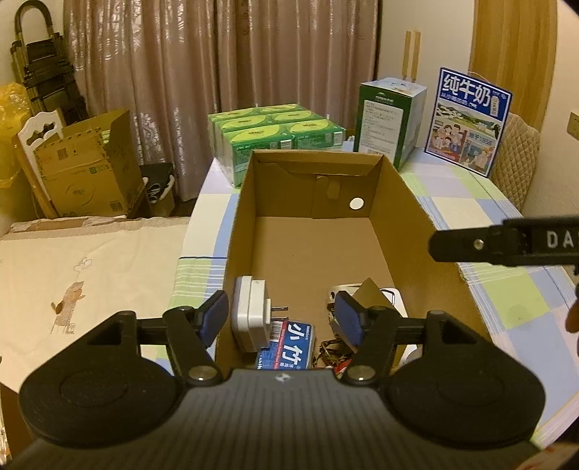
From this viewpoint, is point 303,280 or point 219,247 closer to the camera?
point 303,280

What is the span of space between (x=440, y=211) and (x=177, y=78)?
4.852 feet

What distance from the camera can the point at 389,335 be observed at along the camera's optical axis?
78 mm

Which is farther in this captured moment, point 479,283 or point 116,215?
point 116,215

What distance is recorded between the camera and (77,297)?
63.2cm

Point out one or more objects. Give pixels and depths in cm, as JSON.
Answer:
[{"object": "white plug adapter", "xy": [251, 318], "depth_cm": 22.8}, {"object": "blue milk carton case", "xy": [470, 119], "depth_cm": 59.1}, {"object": "blue packet", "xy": [287, 347], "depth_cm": 26.2}, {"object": "gold TP-LINK panel", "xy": [368, 295], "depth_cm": 27.9}, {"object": "green-and-white box", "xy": [392, 119], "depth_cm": 54.2}, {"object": "bed", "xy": [83, 274], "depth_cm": 70.5}]

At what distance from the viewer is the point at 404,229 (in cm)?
33.9

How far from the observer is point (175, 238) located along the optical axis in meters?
0.845

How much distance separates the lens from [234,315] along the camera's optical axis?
227 millimetres

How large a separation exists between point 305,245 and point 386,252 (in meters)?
0.129

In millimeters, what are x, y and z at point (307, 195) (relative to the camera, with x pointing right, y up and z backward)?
(40, 56, -451)

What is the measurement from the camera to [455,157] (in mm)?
684

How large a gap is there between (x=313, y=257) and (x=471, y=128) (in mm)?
633

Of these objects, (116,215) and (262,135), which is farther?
(116,215)

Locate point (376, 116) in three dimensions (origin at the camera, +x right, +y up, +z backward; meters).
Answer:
(0.216, 0.262, -0.561)

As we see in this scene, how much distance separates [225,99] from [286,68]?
38.9 cm

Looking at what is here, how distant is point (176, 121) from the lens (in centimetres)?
146.3

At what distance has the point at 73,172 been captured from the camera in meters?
0.838
